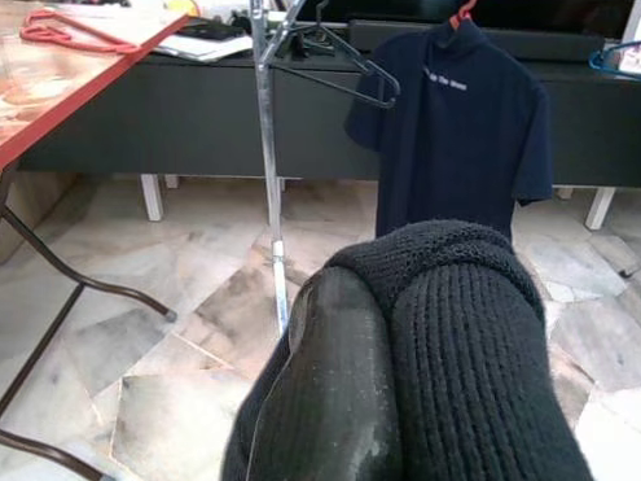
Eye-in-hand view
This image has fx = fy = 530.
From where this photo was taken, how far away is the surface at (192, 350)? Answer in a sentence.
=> I'd estimate 49.3 inches.
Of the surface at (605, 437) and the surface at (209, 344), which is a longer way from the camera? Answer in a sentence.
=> My answer is the surface at (209, 344).
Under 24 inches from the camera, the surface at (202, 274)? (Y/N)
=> N
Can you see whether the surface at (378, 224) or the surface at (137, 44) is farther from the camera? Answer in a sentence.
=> The surface at (378, 224) lies farther out.
